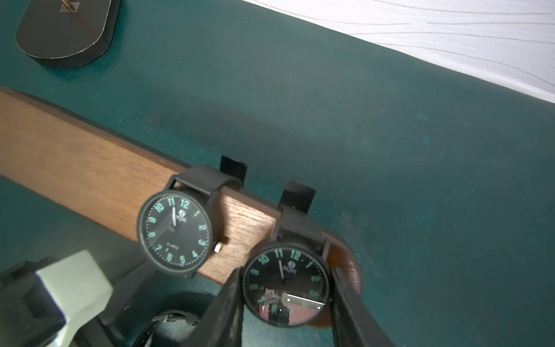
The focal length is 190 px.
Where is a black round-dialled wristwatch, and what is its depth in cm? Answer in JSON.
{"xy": [180, 221], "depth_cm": 9.5}
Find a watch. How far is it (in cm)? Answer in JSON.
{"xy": [286, 270], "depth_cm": 8.6}
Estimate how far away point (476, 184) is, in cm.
30.8
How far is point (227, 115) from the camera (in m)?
0.312
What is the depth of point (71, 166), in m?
0.109
